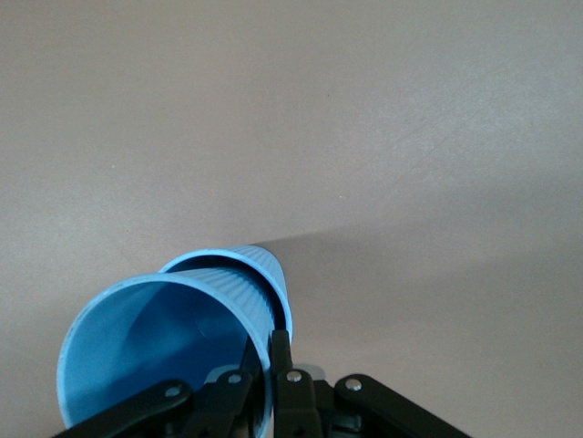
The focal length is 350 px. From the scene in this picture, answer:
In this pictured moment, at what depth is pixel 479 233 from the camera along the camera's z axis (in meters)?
0.280

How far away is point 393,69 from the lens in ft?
0.911

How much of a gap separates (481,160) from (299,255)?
6.41 inches

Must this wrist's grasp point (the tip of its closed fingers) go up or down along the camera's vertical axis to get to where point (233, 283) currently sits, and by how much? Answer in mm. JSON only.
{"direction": "up", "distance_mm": 28}

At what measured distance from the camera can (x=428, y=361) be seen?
0.287 meters

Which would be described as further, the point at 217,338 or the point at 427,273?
the point at 427,273

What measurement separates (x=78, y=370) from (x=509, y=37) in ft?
1.153

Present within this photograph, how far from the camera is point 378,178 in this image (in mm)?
282

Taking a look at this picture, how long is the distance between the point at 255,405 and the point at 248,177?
191mm

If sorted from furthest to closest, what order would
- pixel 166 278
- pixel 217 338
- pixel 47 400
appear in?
pixel 47 400 → pixel 217 338 → pixel 166 278

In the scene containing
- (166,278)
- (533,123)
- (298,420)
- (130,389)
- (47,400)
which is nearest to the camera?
(298,420)

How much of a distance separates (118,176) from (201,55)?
121 millimetres

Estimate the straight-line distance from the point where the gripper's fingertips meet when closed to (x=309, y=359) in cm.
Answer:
14.1

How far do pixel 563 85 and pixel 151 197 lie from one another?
0.339m

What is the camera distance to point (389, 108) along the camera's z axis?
27.9 centimetres

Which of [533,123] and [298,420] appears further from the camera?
[533,123]

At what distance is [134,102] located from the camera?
0.948 feet

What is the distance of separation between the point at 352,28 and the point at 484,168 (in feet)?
0.497

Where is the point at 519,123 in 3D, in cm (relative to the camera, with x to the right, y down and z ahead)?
(17.7, -7.6, 27.4)

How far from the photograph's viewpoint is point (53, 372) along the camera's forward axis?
30.6cm

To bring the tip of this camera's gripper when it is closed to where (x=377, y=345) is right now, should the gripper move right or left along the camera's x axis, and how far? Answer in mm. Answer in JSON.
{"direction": "right", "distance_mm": 80}

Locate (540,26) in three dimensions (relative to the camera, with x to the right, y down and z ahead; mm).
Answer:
(191, -150, 270)

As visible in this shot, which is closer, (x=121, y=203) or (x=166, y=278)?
(x=166, y=278)

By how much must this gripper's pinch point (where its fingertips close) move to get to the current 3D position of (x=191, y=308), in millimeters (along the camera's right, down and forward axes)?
(-55, -3, 62)

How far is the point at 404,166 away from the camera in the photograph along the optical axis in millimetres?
280

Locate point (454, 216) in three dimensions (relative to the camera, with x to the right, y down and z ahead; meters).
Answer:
(0.128, -0.003, 0.280)

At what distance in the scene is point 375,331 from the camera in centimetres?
28.8
